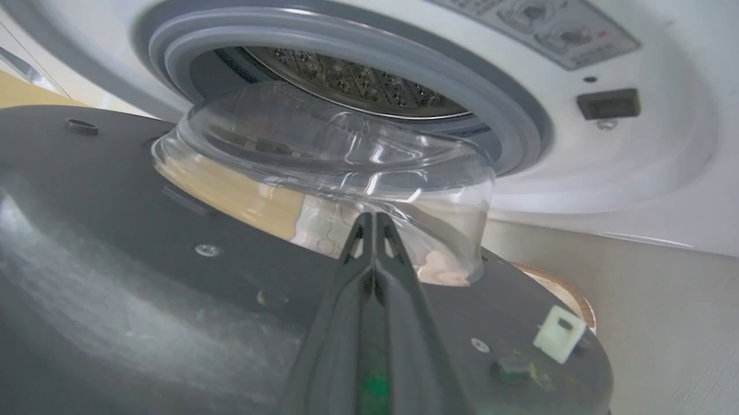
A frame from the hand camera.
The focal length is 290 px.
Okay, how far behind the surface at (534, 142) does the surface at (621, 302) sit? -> ~10.7 inches
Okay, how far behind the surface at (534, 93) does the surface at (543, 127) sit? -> ~1.2 inches
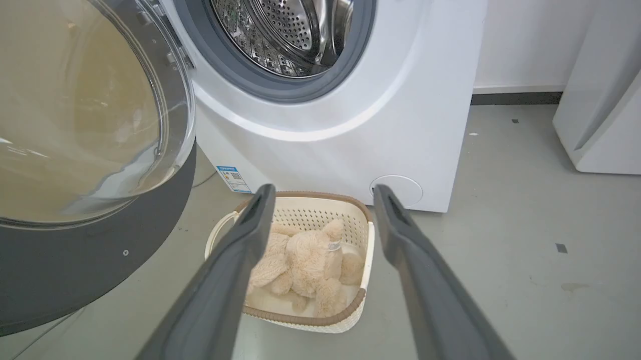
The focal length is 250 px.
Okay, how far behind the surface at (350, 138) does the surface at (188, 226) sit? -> ~11.3 inches
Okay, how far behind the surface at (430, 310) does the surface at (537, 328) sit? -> ~13.2 inches
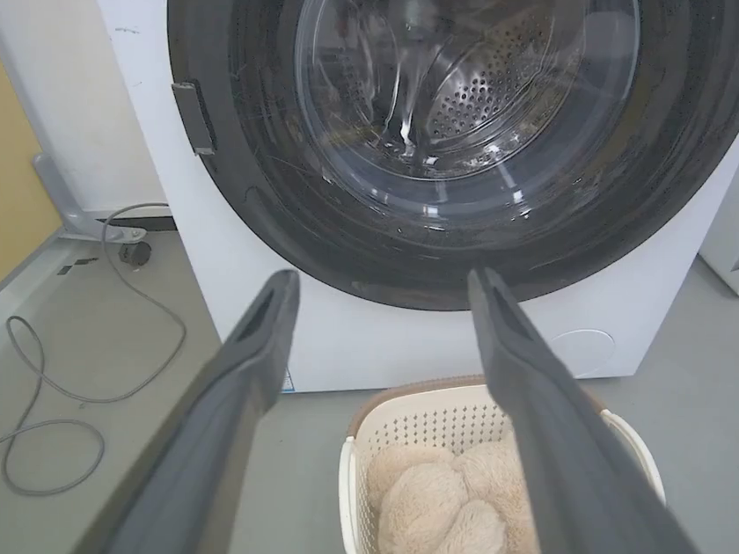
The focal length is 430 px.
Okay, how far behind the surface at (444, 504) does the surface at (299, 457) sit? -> ~7.3 inches
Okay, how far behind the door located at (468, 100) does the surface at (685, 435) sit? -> ~6.5 inches
